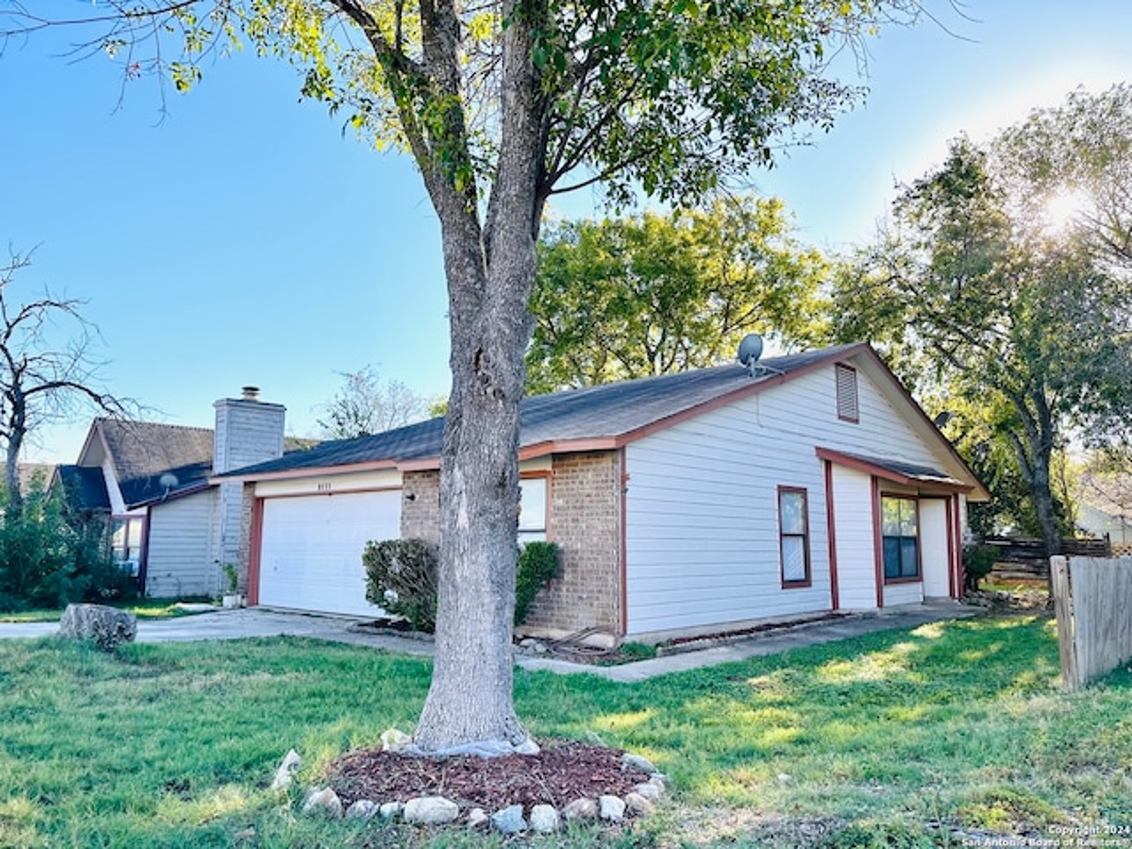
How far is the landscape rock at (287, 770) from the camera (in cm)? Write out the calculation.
Edge pixels: (294, 749), (275, 791)
Actual size ~ 25.6 cm
Size in pixels = sqrt((294 - 275)**2 + (791 - 749)**2) = 46 px
Focal length ~ 800 px
Distance = focal length * actual size / size in pixels = 800 * 25.6 / 46 = 445.2 cm
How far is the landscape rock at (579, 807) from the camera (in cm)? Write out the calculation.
Edge pixels: (561, 810), (597, 810)
Actual size ~ 17.8 cm
Size in pixels = 597 - 561 = 36 px
Distance = focal length * actual size / size in pixels = 800 * 17.8 / 36 = 395.6 cm
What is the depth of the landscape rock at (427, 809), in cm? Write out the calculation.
Edge pixels: (402, 810), (459, 810)
Actual size ~ 27.4 cm
Size in pixels = 459 - 402 = 57 px
Distance = focal length * actual size / size in pixels = 800 * 27.4 / 57 = 384.6 cm
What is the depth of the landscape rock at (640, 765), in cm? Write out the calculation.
Edge pixels: (622, 756), (658, 772)
Actual size ~ 23.7 cm
Size in pixels = sqrt((658 - 622)**2 + (772 - 756)**2) = 39 px
Distance = focal length * actual size / size in pixels = 800 * 23.7 / 39 = 486.2 cm
